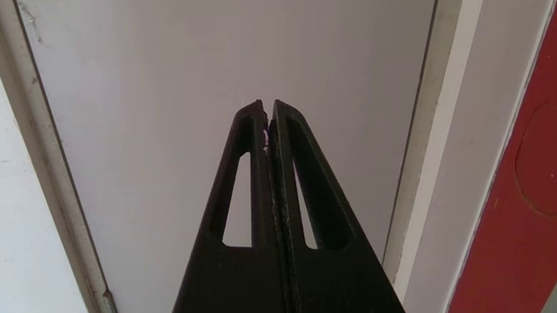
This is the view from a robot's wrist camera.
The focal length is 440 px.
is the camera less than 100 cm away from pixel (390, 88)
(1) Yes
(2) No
(1)
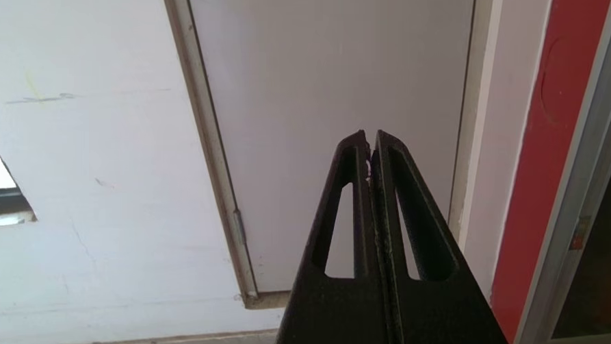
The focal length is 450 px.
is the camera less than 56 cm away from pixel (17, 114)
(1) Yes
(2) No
(2)
